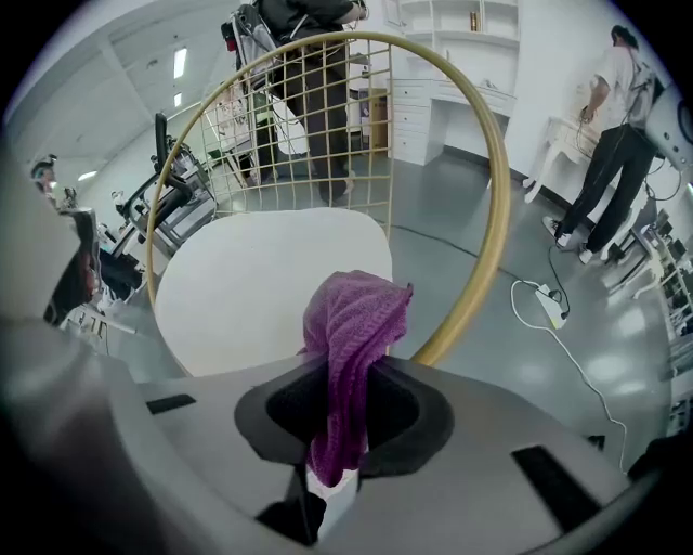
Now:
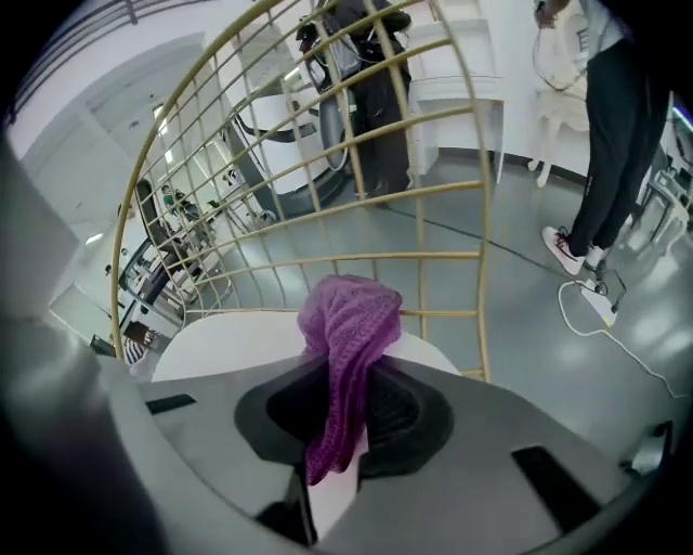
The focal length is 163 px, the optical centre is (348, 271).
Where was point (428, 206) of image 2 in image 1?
[418, 192]
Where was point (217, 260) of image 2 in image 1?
[212, 208]
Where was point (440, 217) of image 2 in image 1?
[425, 203]
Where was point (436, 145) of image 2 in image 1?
[443, 142]
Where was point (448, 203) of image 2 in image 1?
[436, 194]
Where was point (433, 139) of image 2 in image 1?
[440, 136]
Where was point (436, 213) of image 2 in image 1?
[423, 199]
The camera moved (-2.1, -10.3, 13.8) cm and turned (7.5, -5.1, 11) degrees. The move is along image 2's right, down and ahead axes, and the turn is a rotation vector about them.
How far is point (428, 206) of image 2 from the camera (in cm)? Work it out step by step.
Same point in image 1: (418, 192)
Lens distortion: too large to triangulate
Estimated depth ≈ 95.9 cm
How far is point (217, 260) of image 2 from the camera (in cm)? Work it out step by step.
Same point in image 1: (212, 208)
Lens distortion: too large to triangulate
Estimated depth ≈ 152.0 cm
